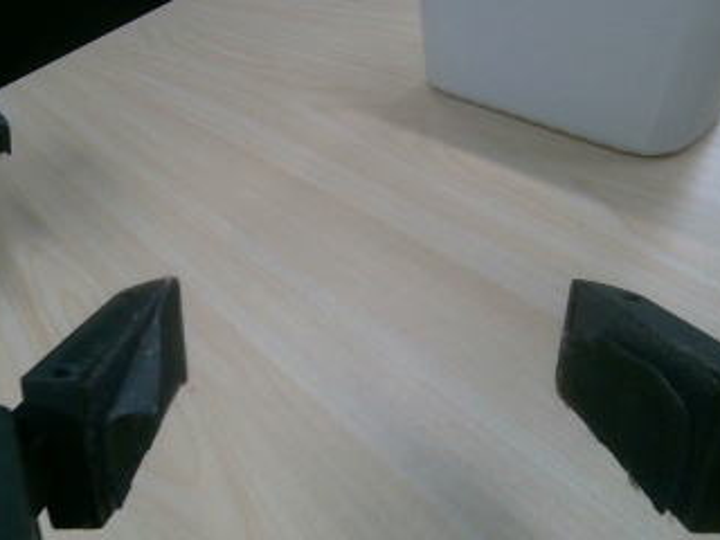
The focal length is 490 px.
measured depth of the spot at 390,75 (centimeters): 30.9
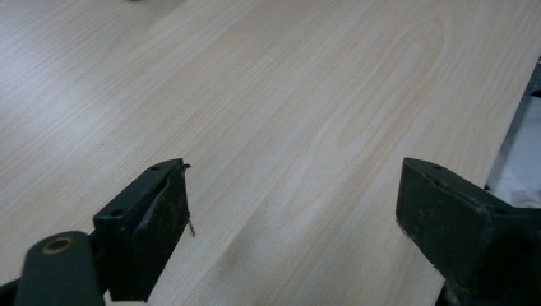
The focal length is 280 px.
measured depth of the spot at 32,42 (centimeters): 25.2
